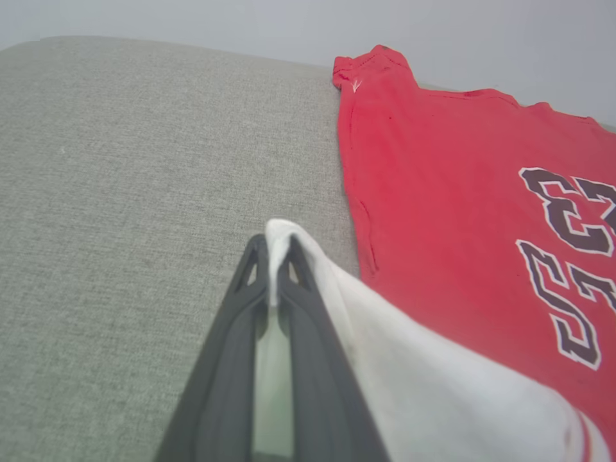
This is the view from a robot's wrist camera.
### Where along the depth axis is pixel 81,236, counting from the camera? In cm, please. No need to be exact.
15 cm or so.

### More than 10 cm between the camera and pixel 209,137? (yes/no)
yes

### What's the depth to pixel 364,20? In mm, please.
Pixel 364,20 sits about 491 mm away.

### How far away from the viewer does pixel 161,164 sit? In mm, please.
It's roughly 191 mm from the lens.

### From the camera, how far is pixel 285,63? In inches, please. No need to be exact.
14 in from the camera.

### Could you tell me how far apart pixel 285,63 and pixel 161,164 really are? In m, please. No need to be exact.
~0.23 m

